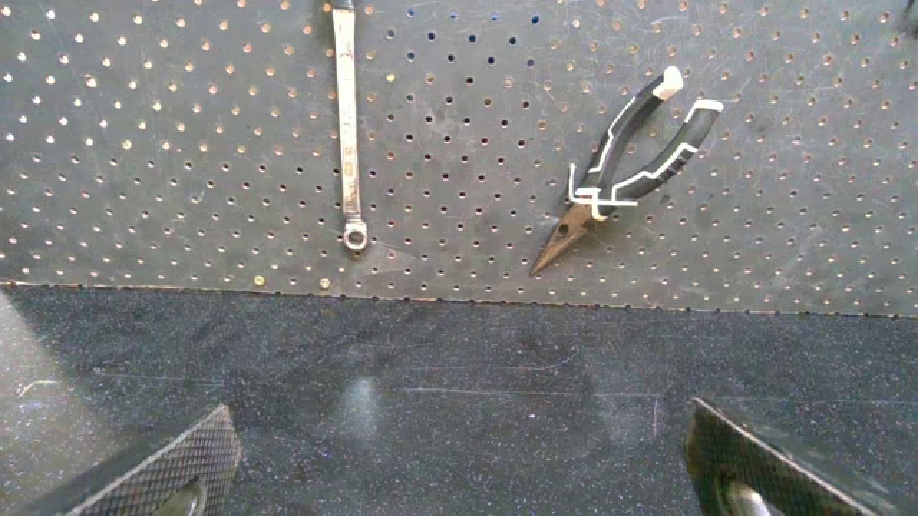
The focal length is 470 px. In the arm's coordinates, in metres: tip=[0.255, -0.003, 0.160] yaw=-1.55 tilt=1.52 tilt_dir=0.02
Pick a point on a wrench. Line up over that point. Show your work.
Wrench: at (347, 129)
Spot straight below the gripper: below the picture
Offset right in the picture ~ -0.085 m
Offset up in the picture ~ 0.244 m
Picture right, in the arm's axes = (cos(yaw), sin(yaw)) = (cos(-1.55), sin(-1.55)) = (0.021, -1.000)
Picture up, in the arm's axes = (-sin(yaw), cos(yaw)) = (1.000, 0.021)
Move = offset right * picture right + offset up * picture up = -0.085 * (0.021, -1.000) + 0.244 * (1.000, 0.021) = (0.242, 0.090) m
Target = tip + move = (0.255, -0.003) + (0.242, 0.090) = (0.497, 0.087) m
Length of the move = sqrt(0.242**2 + 0.090**2) = 0.258 m
Lined up before moving (within 0.02 m)? 0.258 >= 0.02, so no
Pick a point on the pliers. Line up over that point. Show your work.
Pliers: at (604, 156)
Spot straight below the gripper: below the picture
Offset right in the picture ~ 0.091 m
Offset up in the picture ~ 0.253 m
Picture right, in the arm's axes = (cos(yaw), sin(yaw)) = (cos(-1.55), sin(-1.55)) = (0.021, -1.000)
Picture up, in the arm's axes = (-sin(yaw), cos(yaw)) = (1.000, 0.021)
Move = offset right * picture right + offset up * picture up = 0.091 * (0.021, -1.000) + 0.253 * (1.000, 0.021) = (0.255, -0.086) m
Target = tip + move = (0.255, -0.003) + (0.255, -0.086) = (0.510, -0.089) m
Length of the move = sqrt(0.255**2 + (-0.086)**2) = 0.269 m
Lined up before moving (within 0.02 m)? 0.269 >= 0.02, so no
